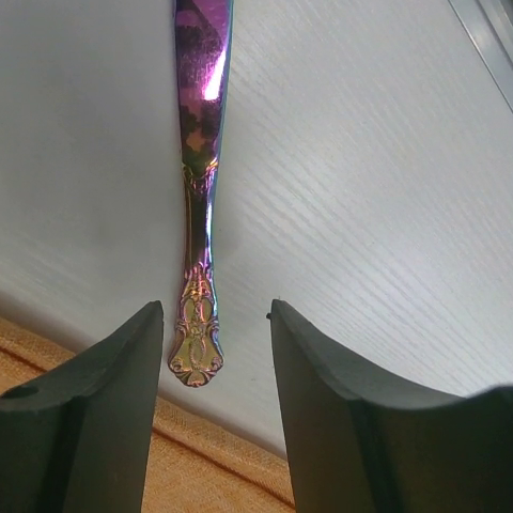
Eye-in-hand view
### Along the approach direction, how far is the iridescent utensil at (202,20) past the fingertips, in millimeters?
62 mm

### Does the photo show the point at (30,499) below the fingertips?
yes

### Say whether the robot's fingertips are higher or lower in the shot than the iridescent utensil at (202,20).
lower

